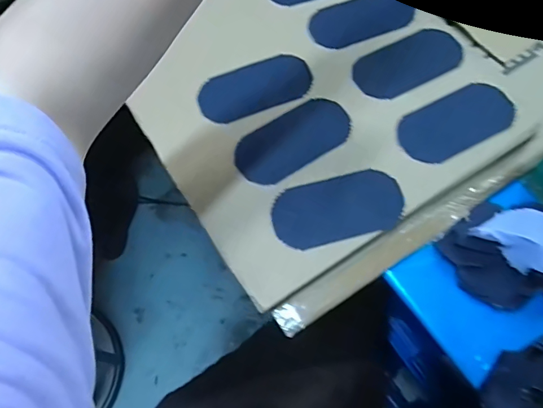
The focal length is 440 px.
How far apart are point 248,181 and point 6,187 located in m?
0.276

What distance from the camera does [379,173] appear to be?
45.2 centimetres

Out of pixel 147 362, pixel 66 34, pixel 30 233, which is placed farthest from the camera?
pixel 147 362

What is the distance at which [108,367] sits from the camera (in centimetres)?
106.9

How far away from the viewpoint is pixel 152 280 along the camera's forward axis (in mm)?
1212

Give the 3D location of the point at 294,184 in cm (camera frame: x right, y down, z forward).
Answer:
(2.4, -2.0, 45.0)

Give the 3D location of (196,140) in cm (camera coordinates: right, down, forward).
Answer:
(-8.2, -6.8, 47.3)

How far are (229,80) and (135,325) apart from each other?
87.0 centimetres

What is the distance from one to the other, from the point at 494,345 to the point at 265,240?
0.242 metres

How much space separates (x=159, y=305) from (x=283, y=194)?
0.848m

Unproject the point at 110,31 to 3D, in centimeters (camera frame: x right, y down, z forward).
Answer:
(-8.9, -9.5, 24.2)

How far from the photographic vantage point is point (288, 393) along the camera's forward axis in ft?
1.743

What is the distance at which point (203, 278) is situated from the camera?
118.1cm

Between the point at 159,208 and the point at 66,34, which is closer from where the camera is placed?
the point at 66,34

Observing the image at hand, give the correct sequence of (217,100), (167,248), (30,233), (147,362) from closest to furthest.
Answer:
1. (30,233)
2. (217,100)
3. (147,362)
4. (167,248)

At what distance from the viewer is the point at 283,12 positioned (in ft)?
1.764

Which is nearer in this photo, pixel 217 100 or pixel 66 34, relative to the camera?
pixel 66 34

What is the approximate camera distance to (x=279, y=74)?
1.643 ft

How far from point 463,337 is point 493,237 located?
10.3 centimetres

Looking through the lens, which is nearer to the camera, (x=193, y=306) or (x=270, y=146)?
(x=270, y=146)

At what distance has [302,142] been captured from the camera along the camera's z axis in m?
0.467

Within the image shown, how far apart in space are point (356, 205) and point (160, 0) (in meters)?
0.269

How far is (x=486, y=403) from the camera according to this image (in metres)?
0.395
